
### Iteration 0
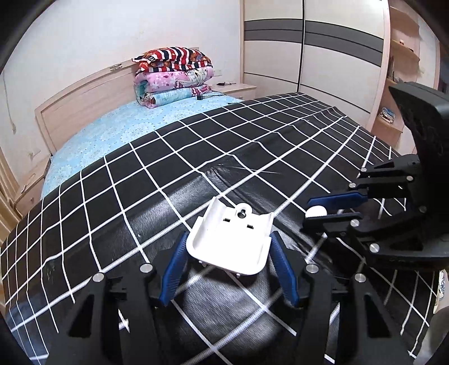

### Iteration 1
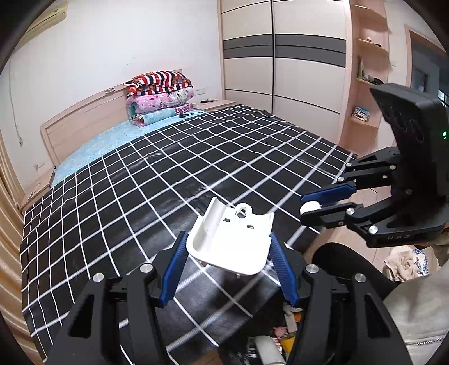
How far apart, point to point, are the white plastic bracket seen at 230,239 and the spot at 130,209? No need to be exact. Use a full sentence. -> The vector from the white plastic bracket seen at 230,239 to the spot at 130,209 has a length of 20 cm.
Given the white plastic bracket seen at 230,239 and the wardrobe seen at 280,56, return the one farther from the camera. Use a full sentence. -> From the camera's viewpoint, the farther of the white plastic bracket seen at 230,239 and the wardrobe seen at 280,56 is the wardrobe.
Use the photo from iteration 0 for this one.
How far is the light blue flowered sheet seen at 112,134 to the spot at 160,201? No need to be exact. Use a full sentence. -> The light blue flowered sheet seen at 112,134 and the spot at 160,201 sit about 106 cm from each other.
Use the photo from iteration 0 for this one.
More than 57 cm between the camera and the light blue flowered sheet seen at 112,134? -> yes
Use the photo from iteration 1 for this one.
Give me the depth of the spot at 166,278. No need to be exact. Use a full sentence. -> From where the picture was taken, the spot at 166,278 is about 7 cm away.
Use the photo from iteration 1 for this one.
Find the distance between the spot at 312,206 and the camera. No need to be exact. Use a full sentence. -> The z-distance from the camera to the spot at 312,206 is 15 cm.
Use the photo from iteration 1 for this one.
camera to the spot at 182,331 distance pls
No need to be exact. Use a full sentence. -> Relative to the camera, the spot at 182,331 sits at a depth of 13 cm.
